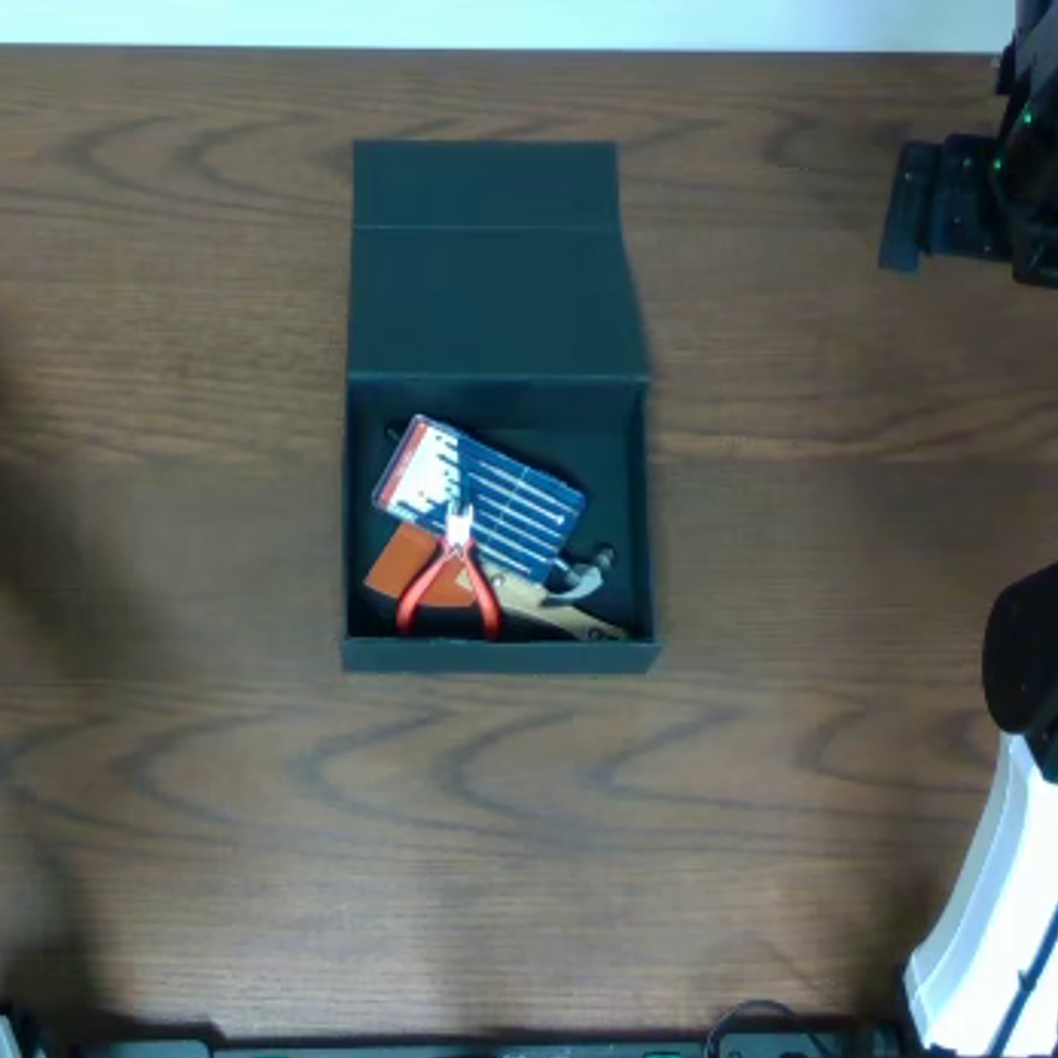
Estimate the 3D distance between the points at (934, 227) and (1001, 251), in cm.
3.6
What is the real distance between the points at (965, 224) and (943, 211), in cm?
1.3
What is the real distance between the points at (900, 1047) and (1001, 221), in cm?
42.1
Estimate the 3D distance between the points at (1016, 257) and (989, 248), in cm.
1.4
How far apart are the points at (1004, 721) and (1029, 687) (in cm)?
2.7
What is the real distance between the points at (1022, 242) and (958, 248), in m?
0.03
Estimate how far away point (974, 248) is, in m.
0.72
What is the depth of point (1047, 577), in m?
0.55
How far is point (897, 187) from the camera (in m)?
0.76
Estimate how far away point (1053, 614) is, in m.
0.54
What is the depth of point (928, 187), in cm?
75.2
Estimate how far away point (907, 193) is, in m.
0.75
